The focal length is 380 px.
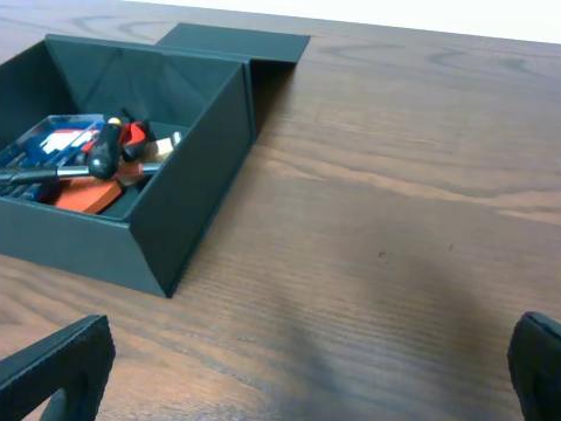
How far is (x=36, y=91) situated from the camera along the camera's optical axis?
13.63 inches

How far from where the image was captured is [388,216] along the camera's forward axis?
11.56 inches

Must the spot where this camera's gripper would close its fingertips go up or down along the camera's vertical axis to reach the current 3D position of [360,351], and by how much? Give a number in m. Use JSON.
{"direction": "down", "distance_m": 0.049}

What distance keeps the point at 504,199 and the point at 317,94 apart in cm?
21.7

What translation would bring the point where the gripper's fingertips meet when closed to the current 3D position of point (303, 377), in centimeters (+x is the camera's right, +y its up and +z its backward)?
(1.1, -6.0, -12.0)

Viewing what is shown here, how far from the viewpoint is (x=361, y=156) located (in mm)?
343

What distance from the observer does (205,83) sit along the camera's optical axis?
33.0 cm

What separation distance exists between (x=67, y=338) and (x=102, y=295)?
0.640 feet

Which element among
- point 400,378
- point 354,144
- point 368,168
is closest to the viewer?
point 400,378

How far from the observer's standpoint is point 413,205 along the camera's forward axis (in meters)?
0.301

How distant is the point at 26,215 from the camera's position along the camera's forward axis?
214 millimetres

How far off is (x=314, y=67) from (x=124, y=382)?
38.6cm

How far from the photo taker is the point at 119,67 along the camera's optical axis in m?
0.344

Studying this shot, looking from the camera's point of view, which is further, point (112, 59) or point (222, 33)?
point (222, 33)

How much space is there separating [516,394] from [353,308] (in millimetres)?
160

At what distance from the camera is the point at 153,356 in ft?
0.741

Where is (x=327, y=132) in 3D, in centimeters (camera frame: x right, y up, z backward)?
(4.7, 7.6, -36.9)

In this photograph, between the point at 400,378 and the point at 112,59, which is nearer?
the point at 400,378

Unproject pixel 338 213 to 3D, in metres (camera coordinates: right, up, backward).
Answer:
(0.046, -0.002, -0.297)

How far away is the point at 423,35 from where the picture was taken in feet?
1.669

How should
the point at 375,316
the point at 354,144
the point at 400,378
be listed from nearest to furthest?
the point at 400,378 → the point at 375,316 → the point at 354,144

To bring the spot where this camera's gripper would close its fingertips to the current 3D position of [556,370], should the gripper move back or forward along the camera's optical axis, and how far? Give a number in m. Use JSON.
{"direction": "back", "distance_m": 0.023}

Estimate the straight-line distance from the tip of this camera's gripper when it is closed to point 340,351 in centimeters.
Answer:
14.1

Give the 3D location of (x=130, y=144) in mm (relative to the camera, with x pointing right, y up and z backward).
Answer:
(-116, 51, -295)

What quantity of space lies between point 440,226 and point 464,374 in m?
0.111

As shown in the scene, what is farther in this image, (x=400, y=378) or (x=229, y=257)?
(x=229, y=257)

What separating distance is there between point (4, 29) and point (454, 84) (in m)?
0.629
